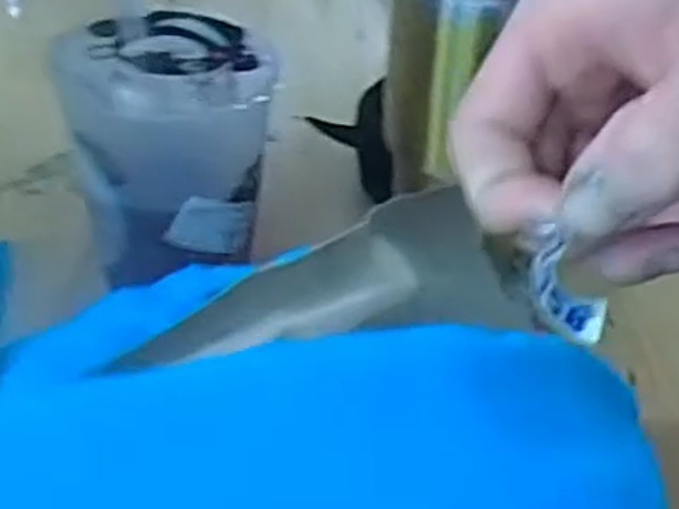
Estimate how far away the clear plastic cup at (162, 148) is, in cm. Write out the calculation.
Endpoints: (159, 9), (159, 278)
Real size ≈ 14.2 cm
Size in the image = 278 - 9 = 269 px
Focal length ≈ 970 px
Distance from the camera = focal length * real size / size in the image = 970 * 14.2 / 269 = 51.2 cm
